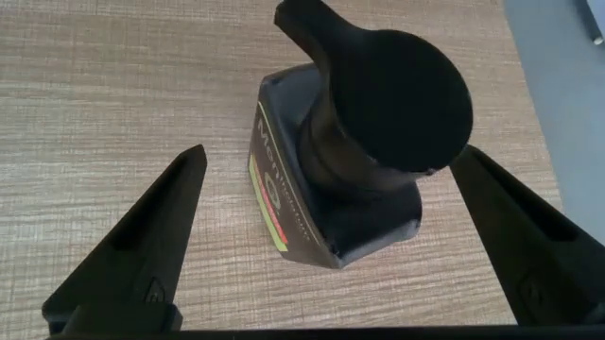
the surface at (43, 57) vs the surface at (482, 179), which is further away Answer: surface at (43, 57)
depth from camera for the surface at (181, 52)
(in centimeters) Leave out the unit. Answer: 19.9
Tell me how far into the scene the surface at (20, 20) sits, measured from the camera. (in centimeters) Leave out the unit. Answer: 17.9
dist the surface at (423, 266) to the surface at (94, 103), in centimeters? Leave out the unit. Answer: 22.8
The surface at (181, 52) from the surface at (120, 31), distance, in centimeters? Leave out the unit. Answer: 3.9
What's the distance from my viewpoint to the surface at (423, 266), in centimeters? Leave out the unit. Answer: 20.1
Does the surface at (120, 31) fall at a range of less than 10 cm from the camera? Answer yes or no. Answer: no
